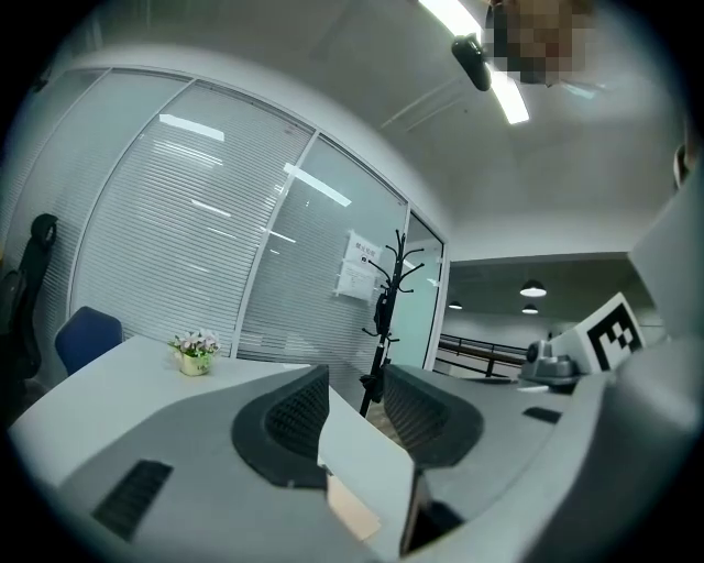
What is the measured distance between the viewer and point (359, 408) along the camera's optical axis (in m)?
1.21

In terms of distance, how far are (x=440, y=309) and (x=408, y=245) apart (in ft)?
3.07

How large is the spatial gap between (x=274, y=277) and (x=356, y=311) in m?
0.61

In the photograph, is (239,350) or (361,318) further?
(361,318)

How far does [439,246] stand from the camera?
2015mm

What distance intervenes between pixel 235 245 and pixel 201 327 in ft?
1.48

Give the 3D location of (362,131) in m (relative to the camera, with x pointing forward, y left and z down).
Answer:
(1.239, -0.084, -1.422)

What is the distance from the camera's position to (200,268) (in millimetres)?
640

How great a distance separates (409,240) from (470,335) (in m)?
5.62

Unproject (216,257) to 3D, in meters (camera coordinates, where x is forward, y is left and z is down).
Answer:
(0.685, 0.687, -0.121)

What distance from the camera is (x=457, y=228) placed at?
2147 millimetres

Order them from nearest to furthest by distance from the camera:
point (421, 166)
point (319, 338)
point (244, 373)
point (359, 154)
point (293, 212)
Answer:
point (244, 373)
point (293, 212)
point (319, 338)
point (359, 154)
point (421, 166)

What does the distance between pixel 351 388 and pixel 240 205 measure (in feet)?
4.75

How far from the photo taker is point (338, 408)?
556 millimetres

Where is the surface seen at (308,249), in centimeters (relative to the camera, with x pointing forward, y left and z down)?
(98.8, 27.7, -20.3)

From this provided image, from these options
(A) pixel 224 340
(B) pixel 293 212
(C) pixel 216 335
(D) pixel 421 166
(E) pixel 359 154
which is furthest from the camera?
(D) pixel 421 166

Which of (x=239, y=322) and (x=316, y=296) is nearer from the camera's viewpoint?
(x=239, y=322)

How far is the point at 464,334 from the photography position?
5.29 m

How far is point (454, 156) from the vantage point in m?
1.87

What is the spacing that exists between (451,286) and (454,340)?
6.875ft

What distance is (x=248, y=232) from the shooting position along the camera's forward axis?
778 mm

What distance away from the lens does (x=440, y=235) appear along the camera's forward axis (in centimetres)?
194.3

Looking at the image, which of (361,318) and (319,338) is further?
(361,318)
